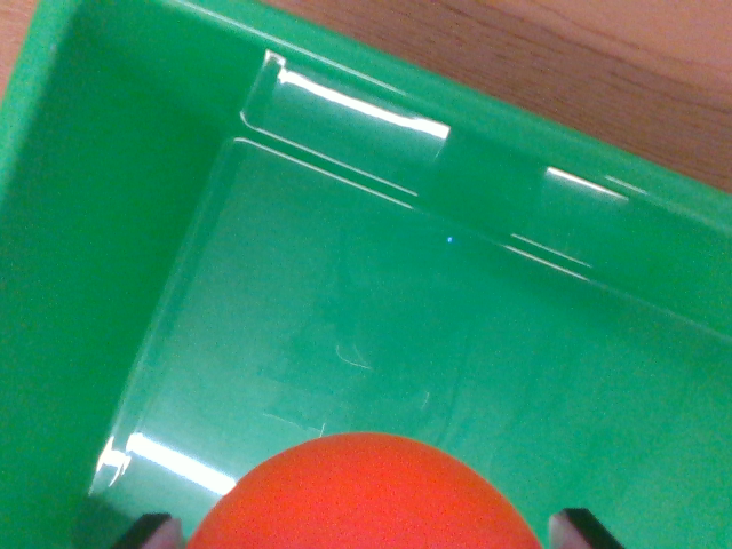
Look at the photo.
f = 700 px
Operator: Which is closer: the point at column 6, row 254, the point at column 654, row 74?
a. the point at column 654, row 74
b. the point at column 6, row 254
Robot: b
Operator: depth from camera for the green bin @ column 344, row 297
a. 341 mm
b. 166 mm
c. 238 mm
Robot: a
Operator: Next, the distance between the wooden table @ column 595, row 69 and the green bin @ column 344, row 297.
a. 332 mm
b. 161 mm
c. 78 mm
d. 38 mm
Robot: b
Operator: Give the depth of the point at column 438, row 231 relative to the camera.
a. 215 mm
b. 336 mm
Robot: b
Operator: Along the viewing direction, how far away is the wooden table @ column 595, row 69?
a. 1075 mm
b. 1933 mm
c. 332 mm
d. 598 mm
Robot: c
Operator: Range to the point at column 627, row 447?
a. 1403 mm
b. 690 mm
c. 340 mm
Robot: c
